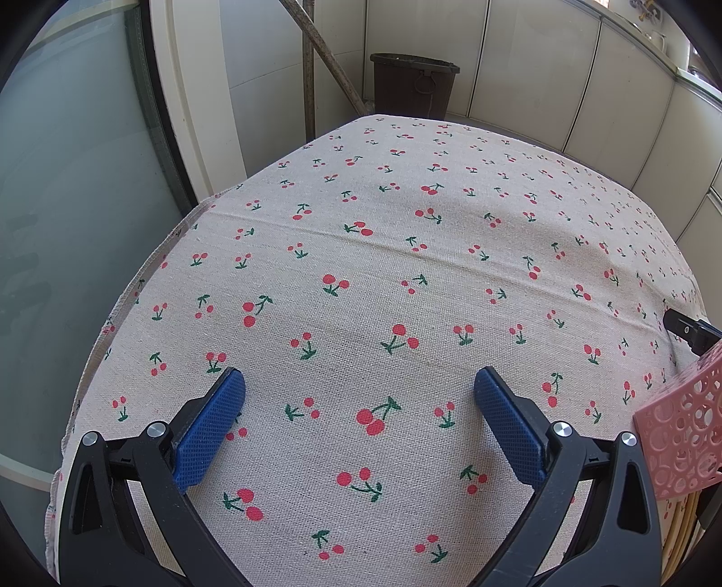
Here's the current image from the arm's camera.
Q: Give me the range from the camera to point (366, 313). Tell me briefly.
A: From the lens, point (366, 313) is about 13.4 centimetres away.
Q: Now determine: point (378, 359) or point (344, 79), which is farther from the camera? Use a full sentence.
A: Between point (378, 359) and point (344, 79), the object deeper in the scene is point (344, 79).
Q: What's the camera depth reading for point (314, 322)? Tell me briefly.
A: Judging by eye, point (314, 322) is 13.1 centimetres from the camera.
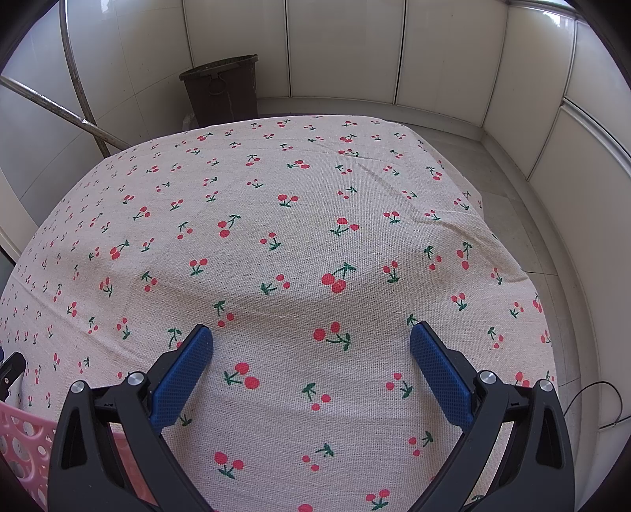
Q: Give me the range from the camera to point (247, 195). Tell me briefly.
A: From the lens, point (247, 195) is about 16.8 centimetres away.
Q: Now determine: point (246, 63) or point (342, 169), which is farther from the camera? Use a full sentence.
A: Between point (246, 63) and point (342, 169), the object deeper in the scene is point (246, 63).
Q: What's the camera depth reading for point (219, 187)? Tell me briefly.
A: Judging by eye, point (219, 187) is 17.5 centimetres from the camera.
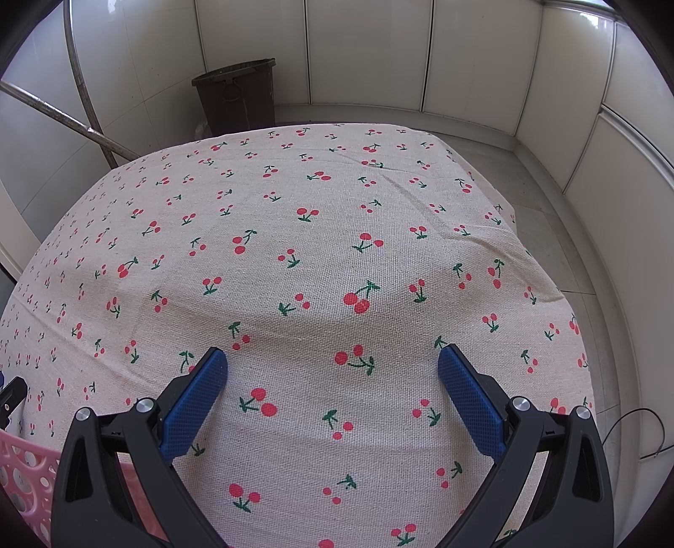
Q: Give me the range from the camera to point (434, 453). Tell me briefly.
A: From the lens, point (434, 453) is about 8.8 centimetres away.
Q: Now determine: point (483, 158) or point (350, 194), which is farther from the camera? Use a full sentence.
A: Between point (483, 158) and point (350, 194), the object deeper in the scene is point (483, 158).
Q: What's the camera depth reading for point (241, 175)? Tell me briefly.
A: Judging by eye, point (241, 175) is 19.5 centimetres from the camera.
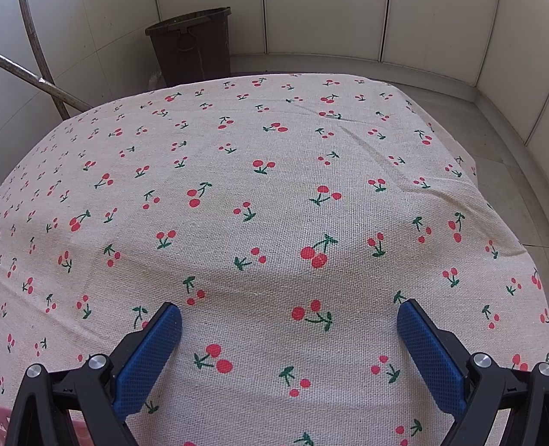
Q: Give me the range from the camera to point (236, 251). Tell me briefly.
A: From the lens, point (236, 251) is about 12.8 centimetres away.
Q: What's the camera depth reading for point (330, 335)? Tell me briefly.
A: Judging by eye, point (330, 335) is 10.3 centimetres from the camera.
